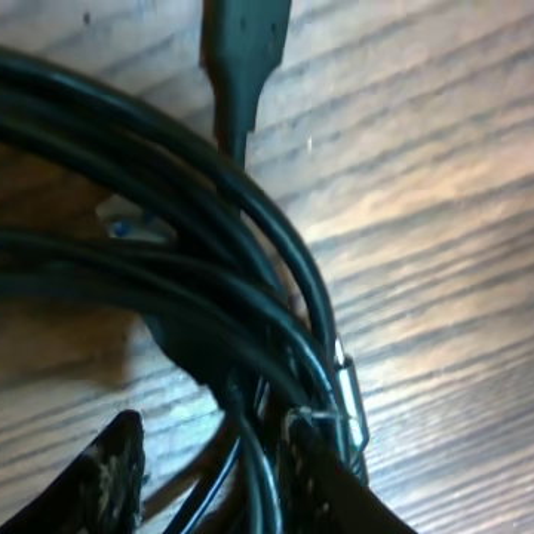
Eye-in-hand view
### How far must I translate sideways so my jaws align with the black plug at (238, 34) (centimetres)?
Right by 0.4cm

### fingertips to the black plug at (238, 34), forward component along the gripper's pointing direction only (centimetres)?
2.6cm

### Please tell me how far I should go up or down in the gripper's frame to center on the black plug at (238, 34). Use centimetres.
Up by 7.2cm

